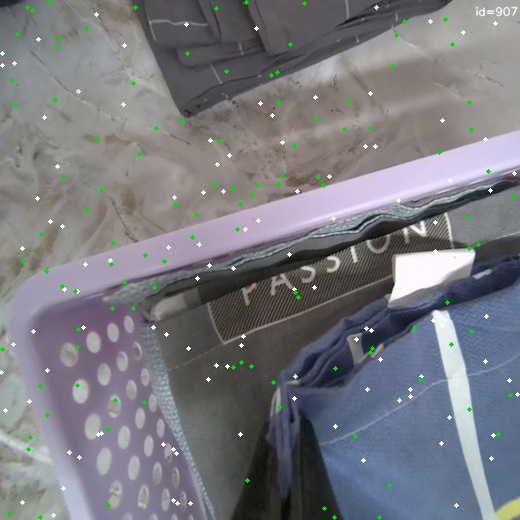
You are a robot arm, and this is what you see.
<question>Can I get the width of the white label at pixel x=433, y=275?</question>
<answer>14 mm</answer>
